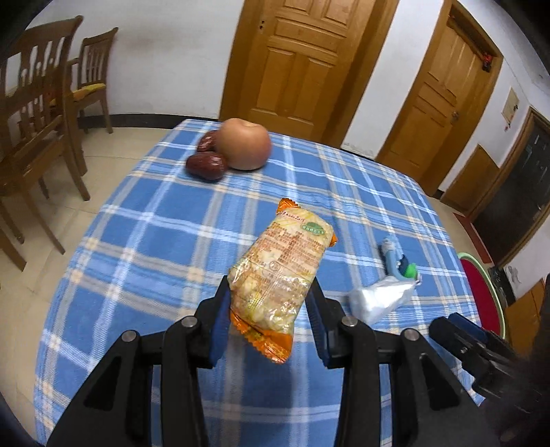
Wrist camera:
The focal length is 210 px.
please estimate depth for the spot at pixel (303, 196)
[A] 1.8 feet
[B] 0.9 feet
[B]
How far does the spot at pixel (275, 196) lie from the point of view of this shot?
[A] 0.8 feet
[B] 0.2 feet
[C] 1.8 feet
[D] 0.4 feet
[A]
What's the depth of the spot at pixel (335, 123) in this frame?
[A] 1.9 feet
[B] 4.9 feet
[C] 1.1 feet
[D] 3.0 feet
[B]
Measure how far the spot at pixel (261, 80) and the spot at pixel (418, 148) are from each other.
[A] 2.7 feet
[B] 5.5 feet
[B]
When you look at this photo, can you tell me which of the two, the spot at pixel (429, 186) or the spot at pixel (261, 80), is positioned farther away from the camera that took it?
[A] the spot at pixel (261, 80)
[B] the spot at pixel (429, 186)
[B]
